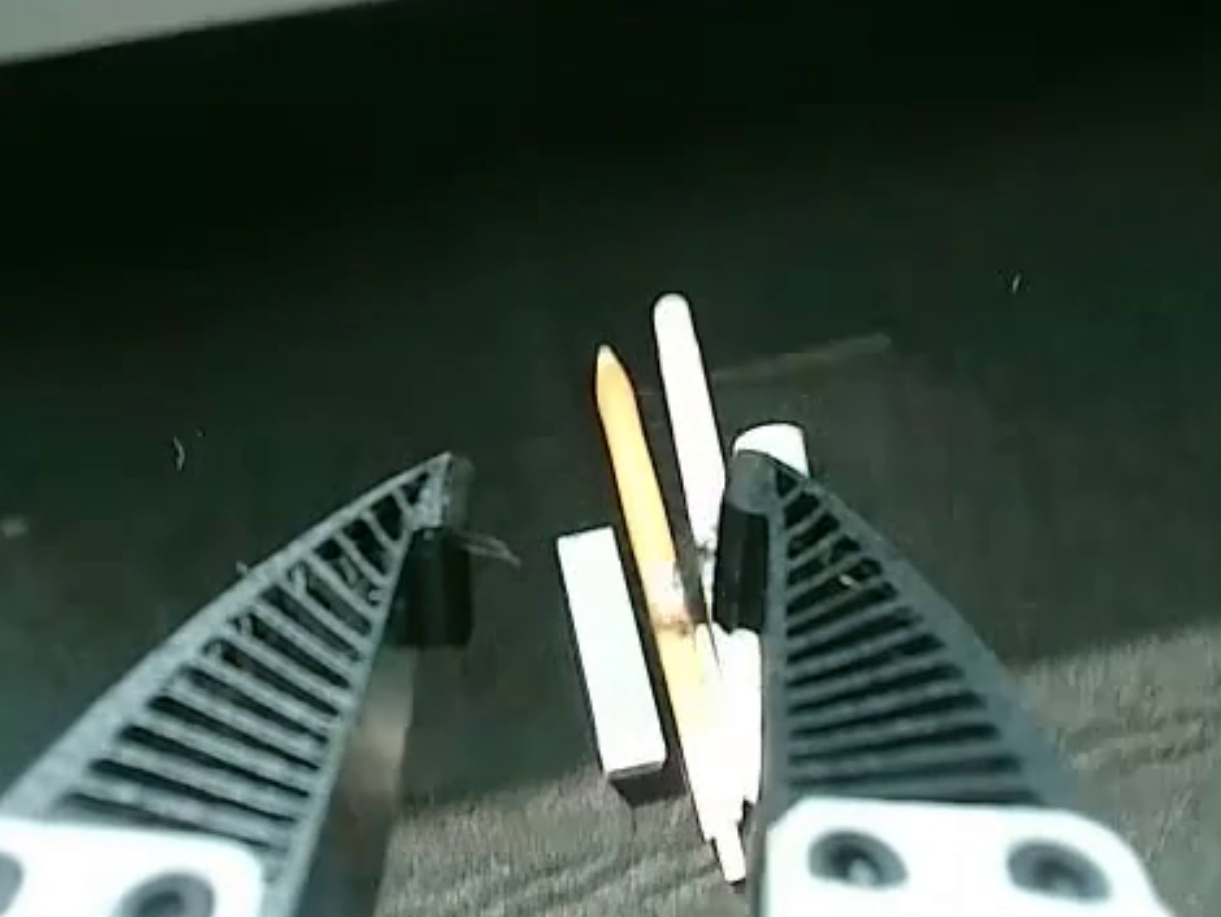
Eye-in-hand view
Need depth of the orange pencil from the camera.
about 320 millimeters
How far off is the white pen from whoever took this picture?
about 330 millimeters
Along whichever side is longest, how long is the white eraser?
about 62 millimeters
